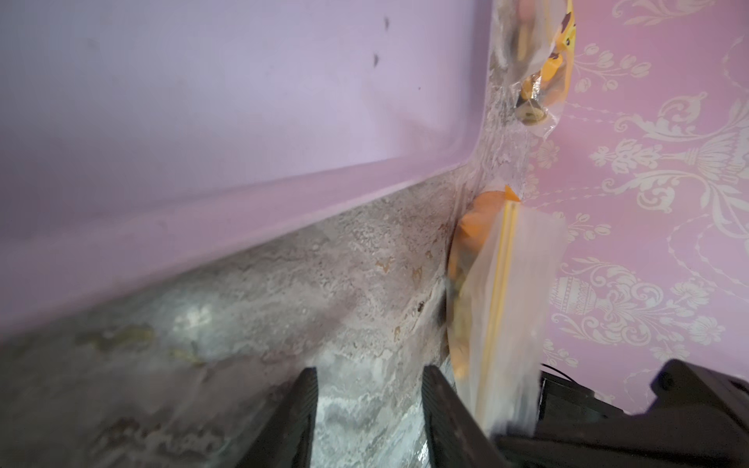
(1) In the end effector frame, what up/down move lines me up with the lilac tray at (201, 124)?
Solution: 8.2 cm up.
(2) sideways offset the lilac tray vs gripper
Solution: 3.6 cm left.
